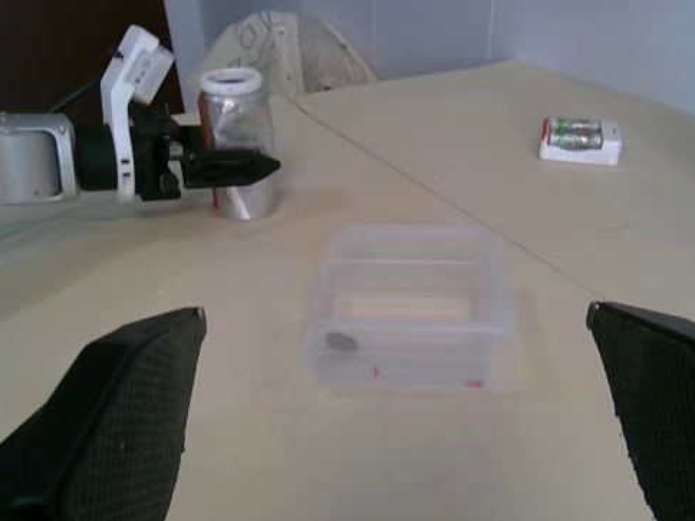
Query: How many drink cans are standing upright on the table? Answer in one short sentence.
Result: There is one upright can on the table.
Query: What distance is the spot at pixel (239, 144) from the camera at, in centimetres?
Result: approx. 43.8 cm
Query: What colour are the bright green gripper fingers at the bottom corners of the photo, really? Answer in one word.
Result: Black
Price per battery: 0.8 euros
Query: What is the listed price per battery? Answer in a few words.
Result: 0.8 euros
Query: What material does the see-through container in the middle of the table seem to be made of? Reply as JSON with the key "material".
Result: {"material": "plastic"}
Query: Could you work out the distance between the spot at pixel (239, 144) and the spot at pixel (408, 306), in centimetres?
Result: approx. 18.8 cm
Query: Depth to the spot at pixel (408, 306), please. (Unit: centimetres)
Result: approx. 35.1 cm
